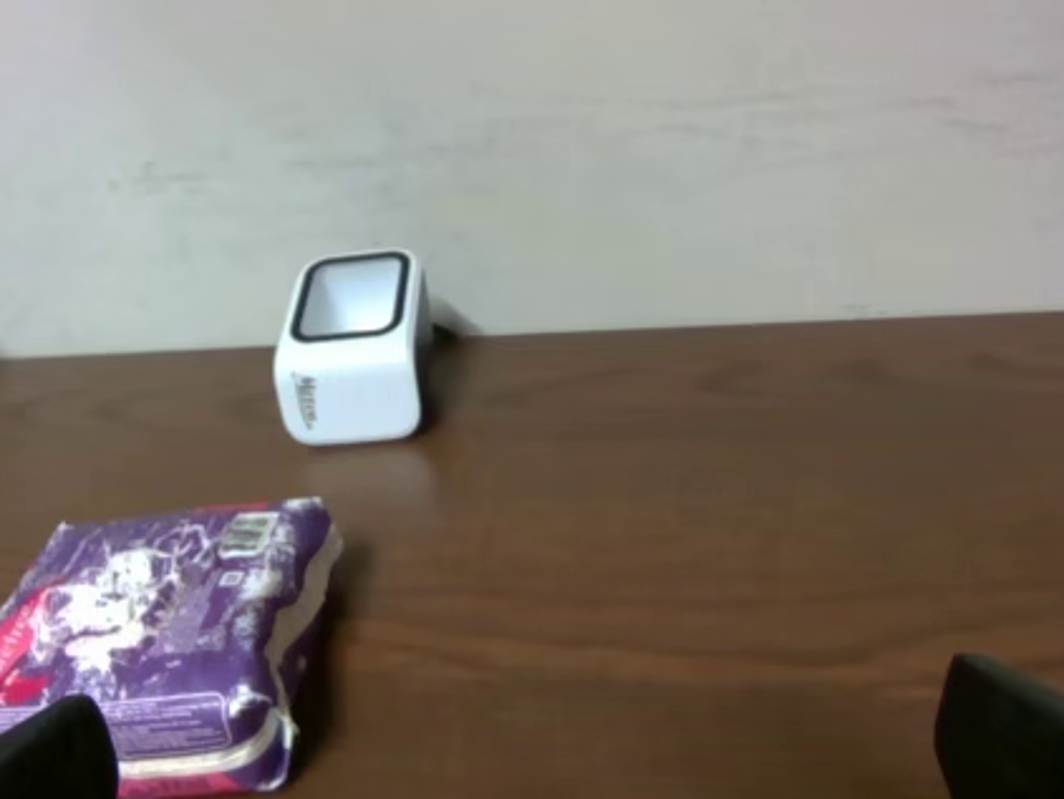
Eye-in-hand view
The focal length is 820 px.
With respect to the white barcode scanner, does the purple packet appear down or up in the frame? down
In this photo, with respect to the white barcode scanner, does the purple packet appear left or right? left
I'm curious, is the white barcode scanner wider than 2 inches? yes
